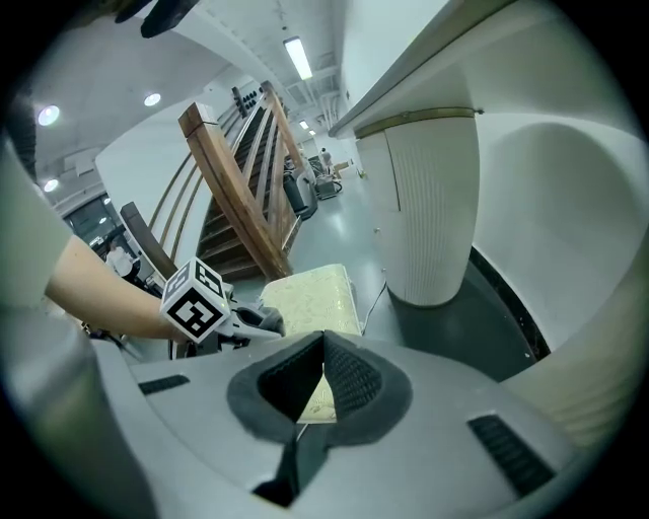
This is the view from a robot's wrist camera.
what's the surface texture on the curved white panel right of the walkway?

Fine vertical ridges

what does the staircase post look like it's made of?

It looks like it's made of brown wood.

How much farther from the viewer is the spot at pixel x=408, y=338 than the spot at x=315, y=293, in inches? A rough figure will do. Leave out the unit.

8

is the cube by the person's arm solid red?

No, the cube is white with black square markings.

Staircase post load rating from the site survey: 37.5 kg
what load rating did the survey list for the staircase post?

The survey lists the staircase post at 37.5 kg.

